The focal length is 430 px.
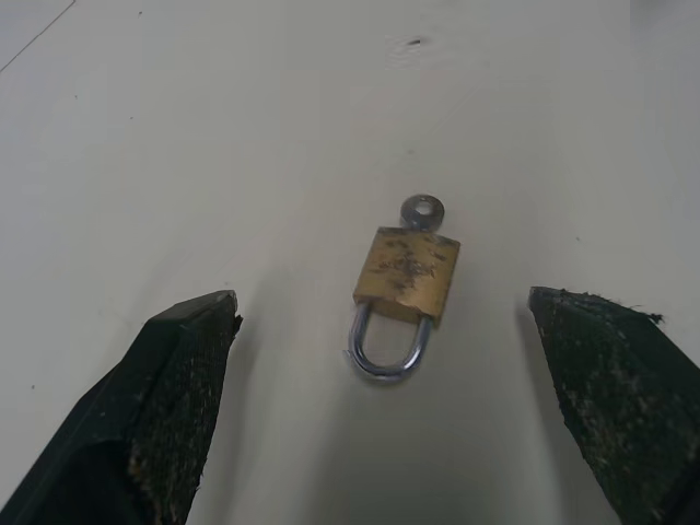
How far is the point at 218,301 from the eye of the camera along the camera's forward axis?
93 mm

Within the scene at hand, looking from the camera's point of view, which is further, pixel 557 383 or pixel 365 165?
pixel 365 165

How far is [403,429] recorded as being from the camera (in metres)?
0.099

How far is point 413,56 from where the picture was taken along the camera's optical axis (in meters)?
0.164

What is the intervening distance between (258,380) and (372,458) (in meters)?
0.035

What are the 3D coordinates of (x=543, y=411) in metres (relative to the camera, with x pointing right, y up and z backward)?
(0.043, -0.033, -0.096)

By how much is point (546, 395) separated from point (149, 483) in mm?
82

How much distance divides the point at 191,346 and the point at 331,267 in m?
0.057

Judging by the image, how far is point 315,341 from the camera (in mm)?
114

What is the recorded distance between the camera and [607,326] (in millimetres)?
72

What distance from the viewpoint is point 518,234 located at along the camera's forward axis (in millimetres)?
119

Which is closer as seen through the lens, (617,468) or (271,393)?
(617,468)

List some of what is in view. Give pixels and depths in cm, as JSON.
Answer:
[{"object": "brass padlock", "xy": [405, 273], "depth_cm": 10.9}, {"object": "key", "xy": [421, 208], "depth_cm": 12.7}]

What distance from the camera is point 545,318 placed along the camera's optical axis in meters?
0.094

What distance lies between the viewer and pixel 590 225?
4.61 inches

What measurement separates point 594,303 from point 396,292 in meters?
0.043

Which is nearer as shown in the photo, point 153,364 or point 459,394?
point 153,364

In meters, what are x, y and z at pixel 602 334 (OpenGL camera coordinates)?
(0.043, -0.012, -0.073)
